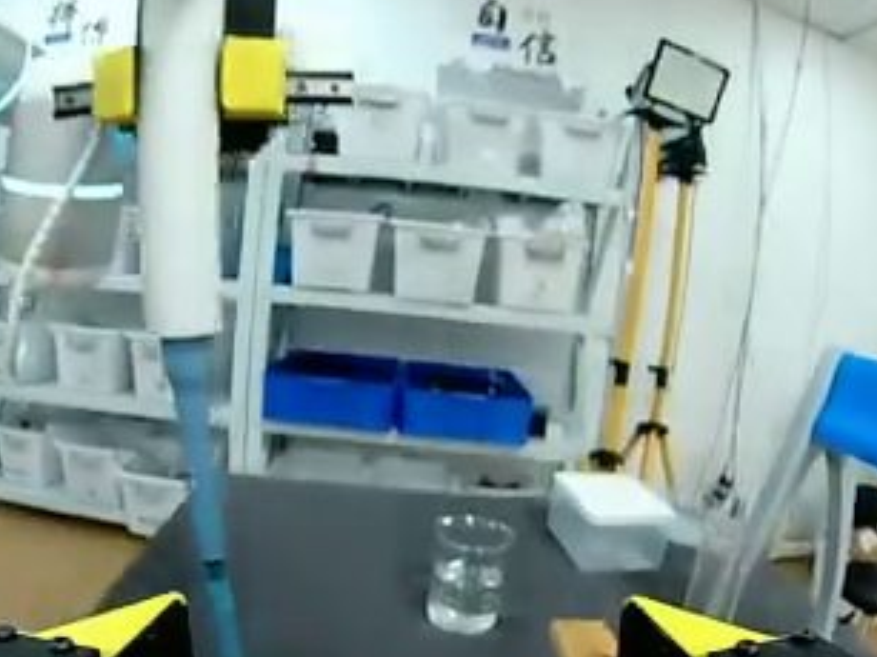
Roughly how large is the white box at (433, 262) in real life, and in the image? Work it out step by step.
Actual size ≈ 24.6 cm
Edges: (395, 260), (478, 266)
Apparent size = √((478 − 395)² + (266 − 260)²) = 83 px
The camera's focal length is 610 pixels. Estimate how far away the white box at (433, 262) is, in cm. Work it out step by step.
Distance = focal length × actual size ÷ apparent size = 610 × 24.6 ÷ 83 = 180.8 cm
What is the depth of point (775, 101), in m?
2.22
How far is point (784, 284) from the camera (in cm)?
238.8
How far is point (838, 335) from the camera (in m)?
2.44
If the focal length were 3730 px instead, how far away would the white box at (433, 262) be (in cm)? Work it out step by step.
Distance = focal length × actual size ÷ apparent size = 3730 × 24.6 ÷ 83 = 1105.5 cm
